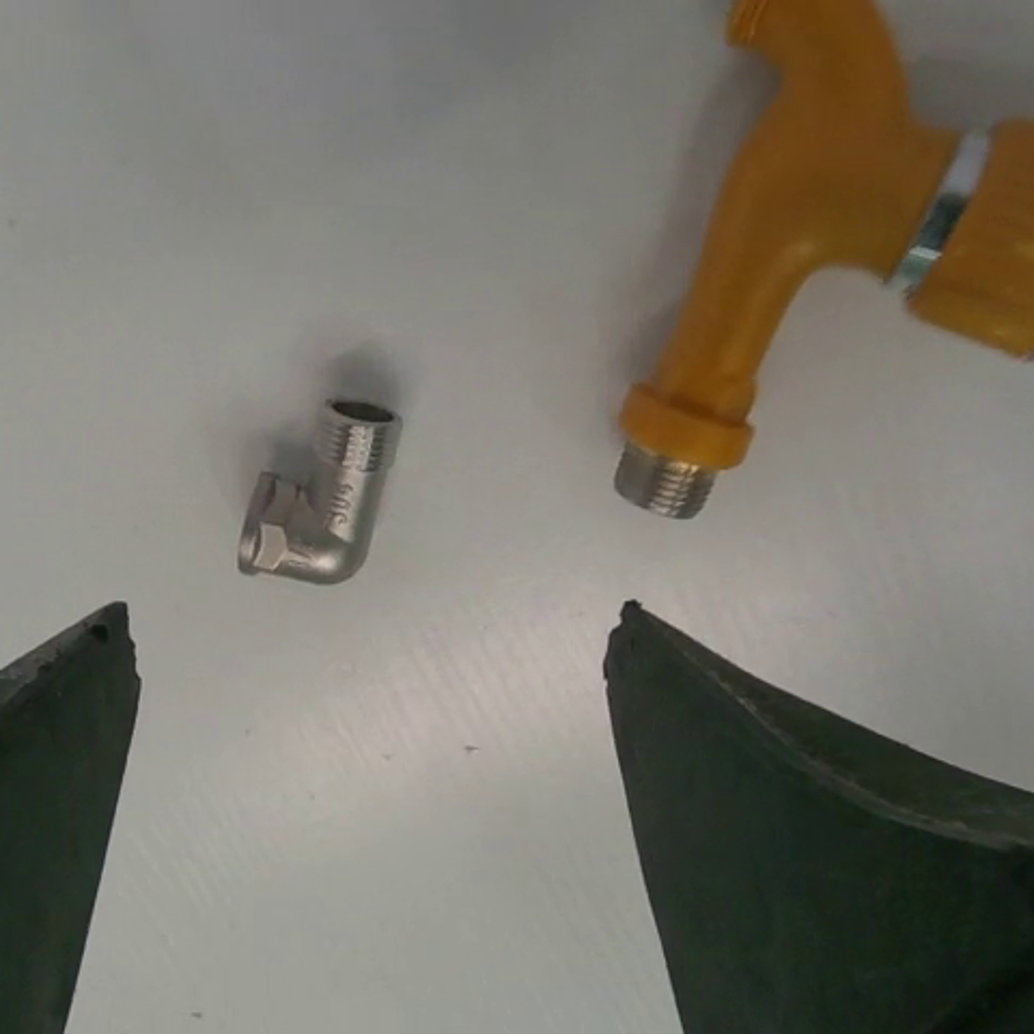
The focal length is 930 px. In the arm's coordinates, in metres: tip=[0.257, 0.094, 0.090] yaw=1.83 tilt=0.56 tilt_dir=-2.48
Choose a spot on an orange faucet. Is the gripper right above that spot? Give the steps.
Orange faucet: pixel (1011, 220)
Going straight down, the gripper lands at: (458, 457)
Offset right in the picture ≈ 0.097 m
Offset up in the picture ≈ 0.060 m
Picture right, in the arm's axes = (cos(yaw), sin(yaw)) = (cos(1.83), sin(1.83)) = (-0.256, 0.967)
Picture up, in the arm's axes = (-sin(yaw), cos(yaw)) = (-0.967, -0.256)
Move = offset right × picture right + offset up × picture up = 0.097 × (-0.256, 0.967) + 0.060 × (-0.967, -0.256) = (-0.083, 0.078) m
Target = tip + move = (0.257, 0.094) + (-0.083, 0.078) = (0.174, 0.172) m
Length of the move = √((-0.083)² + 0.078²) = 0.114 m
Lined up (within 0.02 m)? 0.114 ≥ 0.02, so no
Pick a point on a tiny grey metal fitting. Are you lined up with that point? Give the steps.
Tiny grey metal fitting: pixel (668, 485)
Going straight down, the gripper lands at: (458, 457)
Offset right in the picture ≈ 0.048 m
Offset up in the picture ≈ 0.005 m, after correcting for the viewing angle (in raw pixels, the point is below the landing spot)
Picture right, in the arm's axes = (cos(yaw), sin(yaw)) = (cos(1.83), sin(1.83)) = (-0.256, 0.967)
Picture up, in the arm's axes = (-sin(yaw), cos(yaw)) = (-0.967, -0.256)
Move = offset right × picture right + offset up × picture up = 0.048 × (-0.256, 0.967) + 0.005 × (-0.967, -0.256) = (-0.017, 0.045) m
Target = tip + move = (0.257, 0.094) + (-0.017, 0.045) = (0.240, 0.139) m
Length of the move = √((-0.017)² + 0.045²) = 0.048 m
Lined up (within 0.02 m)? 0.048 ≥ 0.02, so no
